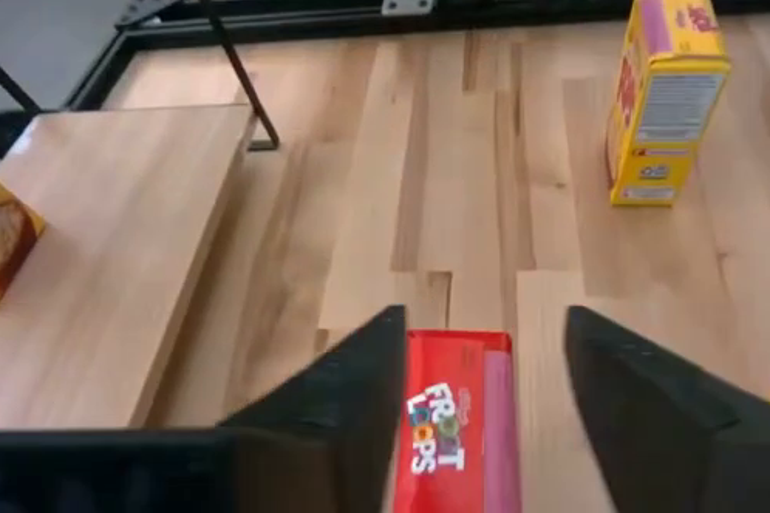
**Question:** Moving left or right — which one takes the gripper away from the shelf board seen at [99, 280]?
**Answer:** Right

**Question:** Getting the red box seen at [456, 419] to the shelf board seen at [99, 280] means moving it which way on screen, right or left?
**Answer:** Left

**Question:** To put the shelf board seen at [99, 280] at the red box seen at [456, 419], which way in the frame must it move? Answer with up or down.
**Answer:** Down

